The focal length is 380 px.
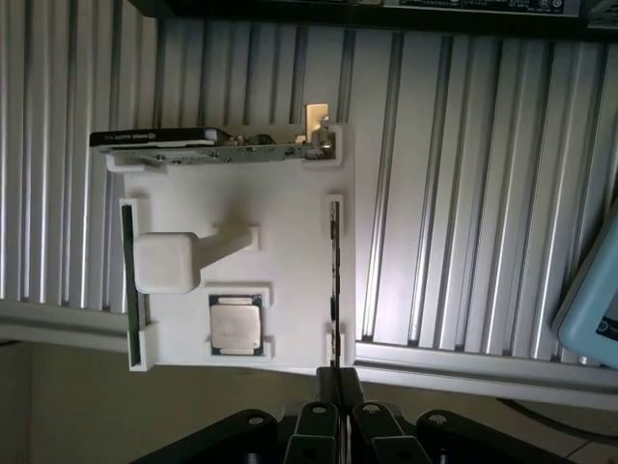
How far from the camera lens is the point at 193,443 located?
8.7 centimetres

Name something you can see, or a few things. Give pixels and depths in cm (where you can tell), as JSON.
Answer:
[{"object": "card", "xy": [213, 144], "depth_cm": 24.6}, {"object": "white block", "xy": [169, 261], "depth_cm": 18.0}, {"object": "processor chip", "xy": [237, 321], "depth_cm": 31.3}, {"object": "white holder", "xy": [291, 221], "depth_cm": 31.7}, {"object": "ram", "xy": [334, 261]}]

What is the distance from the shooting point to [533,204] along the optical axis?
307 mm

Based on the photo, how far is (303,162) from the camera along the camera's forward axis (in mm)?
274

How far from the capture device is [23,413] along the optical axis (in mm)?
1342

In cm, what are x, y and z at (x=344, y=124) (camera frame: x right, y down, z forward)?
(2.9, -9.2, 31.0)

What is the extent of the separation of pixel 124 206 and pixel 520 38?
33.8 cm

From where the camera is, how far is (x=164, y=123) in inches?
12.79

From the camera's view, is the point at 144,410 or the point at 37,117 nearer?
the point at 37,117

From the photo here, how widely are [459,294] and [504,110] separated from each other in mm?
153

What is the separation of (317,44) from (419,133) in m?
0.11

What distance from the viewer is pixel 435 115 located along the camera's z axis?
1.005 ft

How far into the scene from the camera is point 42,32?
1.063 ft

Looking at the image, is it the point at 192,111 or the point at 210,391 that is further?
the point at 210,391

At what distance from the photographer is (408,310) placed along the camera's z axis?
0.33m

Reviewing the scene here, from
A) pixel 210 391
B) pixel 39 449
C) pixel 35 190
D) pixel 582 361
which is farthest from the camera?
pixel 39 449

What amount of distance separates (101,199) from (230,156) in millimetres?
146

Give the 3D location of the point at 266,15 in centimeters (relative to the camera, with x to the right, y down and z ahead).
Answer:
(-3.3, -17.2, 29.4)
